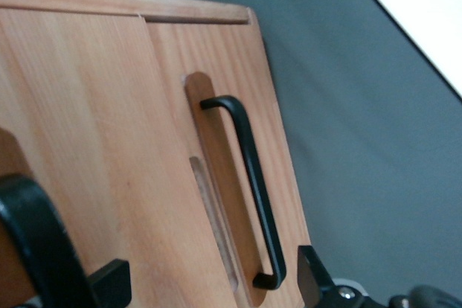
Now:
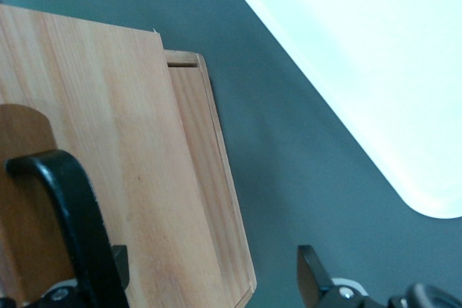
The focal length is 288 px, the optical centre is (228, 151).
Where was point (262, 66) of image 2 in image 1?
[336, 18]
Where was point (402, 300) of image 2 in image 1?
on the gripper
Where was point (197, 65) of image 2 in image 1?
[249, 21]
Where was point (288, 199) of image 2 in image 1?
[362, 180]
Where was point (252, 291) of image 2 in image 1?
hidden
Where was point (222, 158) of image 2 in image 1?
[280, 134]
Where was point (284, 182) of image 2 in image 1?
[358, 161]
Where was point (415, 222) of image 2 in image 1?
out of view
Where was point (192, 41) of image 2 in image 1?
out of view
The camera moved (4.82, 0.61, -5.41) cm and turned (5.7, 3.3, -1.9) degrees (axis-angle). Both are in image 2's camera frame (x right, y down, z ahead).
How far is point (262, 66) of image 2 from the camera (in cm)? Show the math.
In image 1: (336, 18)
Lens distortion: small
Without the rotation = (336, 18) rotated by (-5.7, -3.3, 1.9) degrees = (317, 57)
Parallax in x = 317 - 262 = 55 px
Pixels from centre = 317 - 228 = 89 px
Depth = (focal length * move right - pixels from centre * move ahead) / parallax = (288 * 4.82 - 89 * (-5.41)) / 55 = (1388.16 - (-481.49)) / 55 = 1869.65 / 55 = 34.0 cm
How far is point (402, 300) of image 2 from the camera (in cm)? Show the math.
In image 1: it moves with the camera, so can't triangulate
Estimated depth ~ 9.1 cm
